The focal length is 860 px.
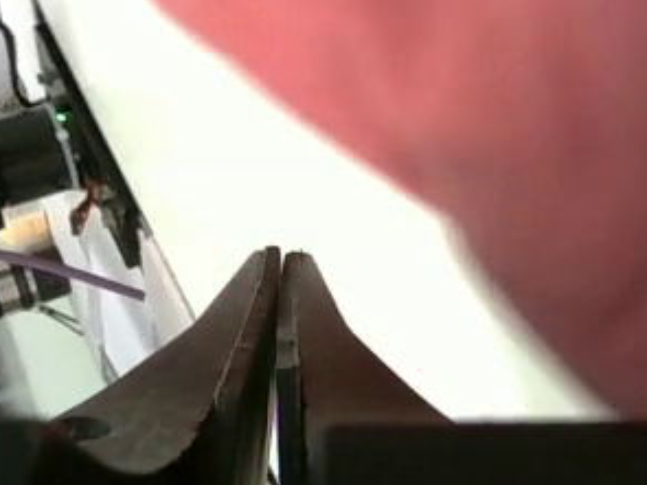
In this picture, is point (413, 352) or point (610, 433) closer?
point (610, 433)

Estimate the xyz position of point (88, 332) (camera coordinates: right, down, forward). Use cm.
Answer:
(-28.7, 10.8, 105.9)

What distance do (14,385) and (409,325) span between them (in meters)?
2.35

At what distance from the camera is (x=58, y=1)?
22.14 inches

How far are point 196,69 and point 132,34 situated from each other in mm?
91

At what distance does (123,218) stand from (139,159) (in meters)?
0.08

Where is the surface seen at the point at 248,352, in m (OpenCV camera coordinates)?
(-0.008, 0.012, 0.099)

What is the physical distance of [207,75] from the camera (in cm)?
31.5

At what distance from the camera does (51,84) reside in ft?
2.08

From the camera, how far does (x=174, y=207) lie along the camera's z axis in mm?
437

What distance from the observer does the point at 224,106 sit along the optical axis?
30.8 centimetres

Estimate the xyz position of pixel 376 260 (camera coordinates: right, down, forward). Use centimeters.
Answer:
(1.4, 0.4, 23.5)

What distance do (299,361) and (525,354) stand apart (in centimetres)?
9.8

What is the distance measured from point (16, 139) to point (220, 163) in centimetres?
28.6

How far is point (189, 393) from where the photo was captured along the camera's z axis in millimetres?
86

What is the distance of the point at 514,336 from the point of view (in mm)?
183

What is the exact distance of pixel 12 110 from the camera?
0.59m

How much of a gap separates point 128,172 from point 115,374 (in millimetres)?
529

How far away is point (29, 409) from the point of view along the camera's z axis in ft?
7.65
